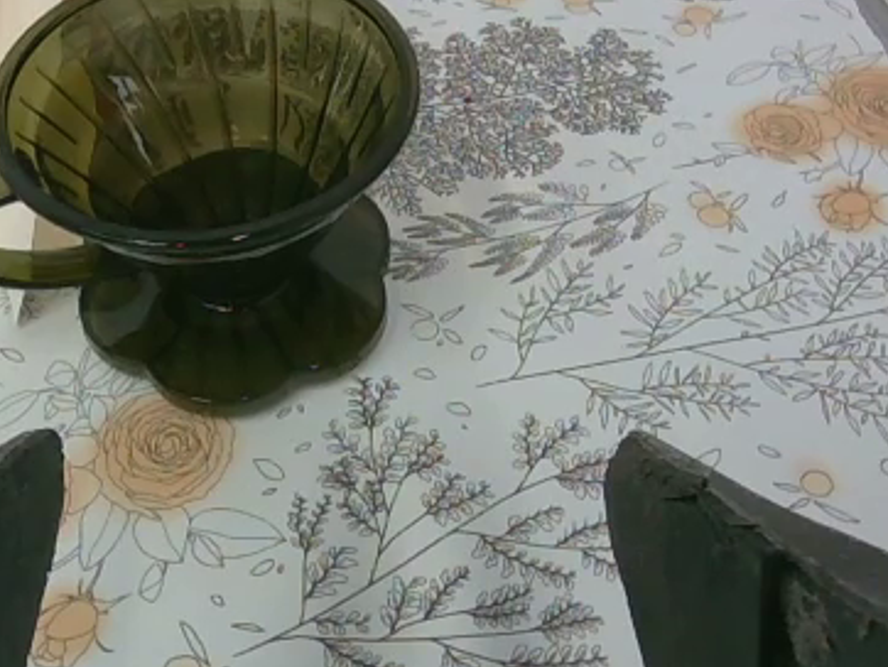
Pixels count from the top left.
The lateral offset of the dripper @ (207, 121) from the gripper fingertips is 4 cm left.
Looking down the gripper's axis, the fingertips are behind the dripper @ (207, 121) by 15 cm.
